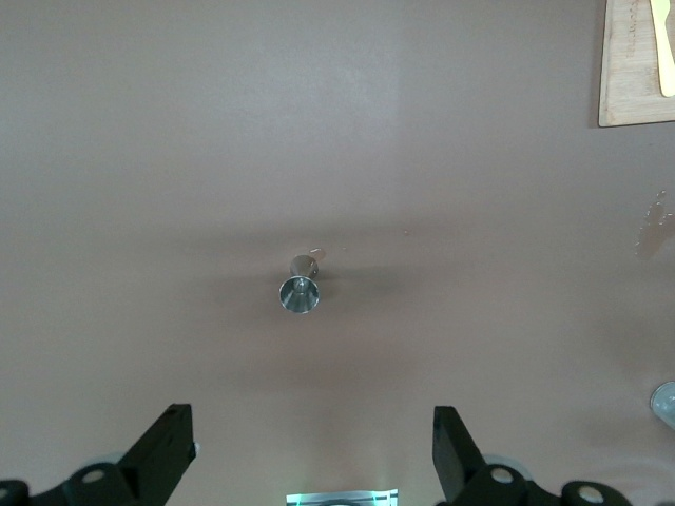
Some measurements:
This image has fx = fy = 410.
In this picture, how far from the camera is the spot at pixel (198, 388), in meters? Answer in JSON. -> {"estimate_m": 0.649}
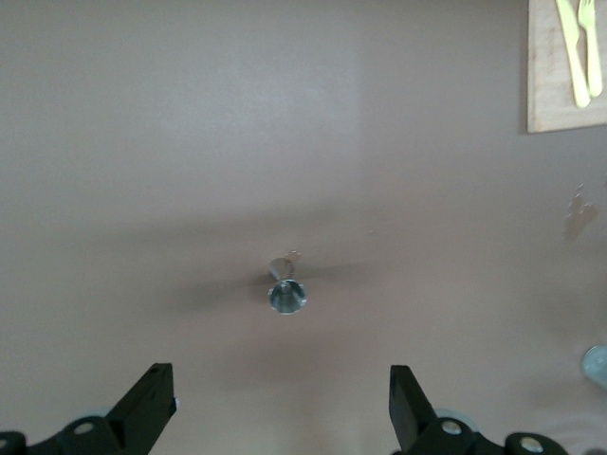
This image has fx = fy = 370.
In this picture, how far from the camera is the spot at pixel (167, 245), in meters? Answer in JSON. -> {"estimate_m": 0.553}
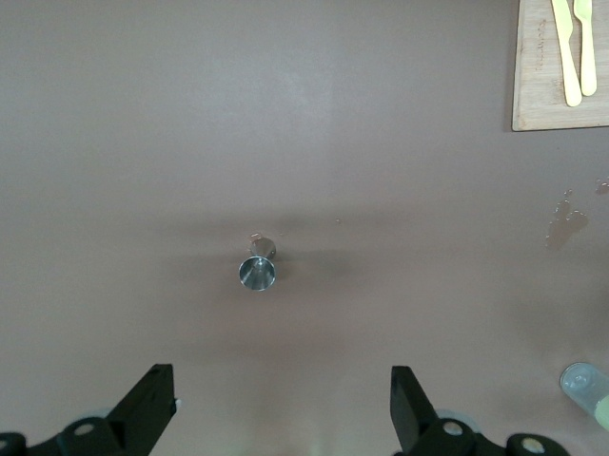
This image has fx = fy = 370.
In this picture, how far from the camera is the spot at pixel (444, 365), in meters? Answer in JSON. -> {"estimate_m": 0.668}
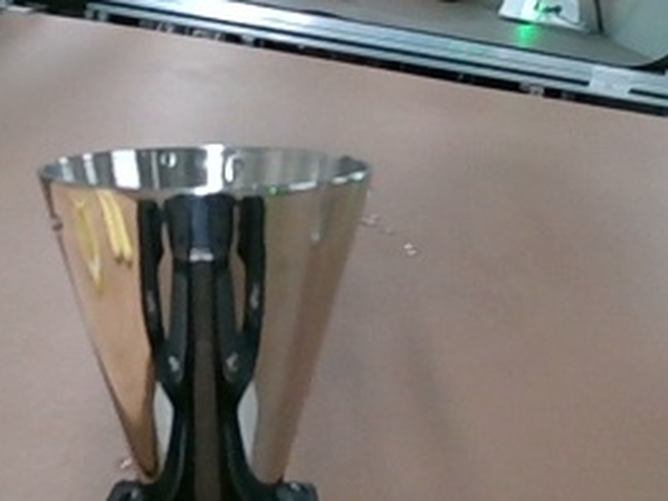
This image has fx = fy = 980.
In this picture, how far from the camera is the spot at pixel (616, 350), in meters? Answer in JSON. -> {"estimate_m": 0.518}
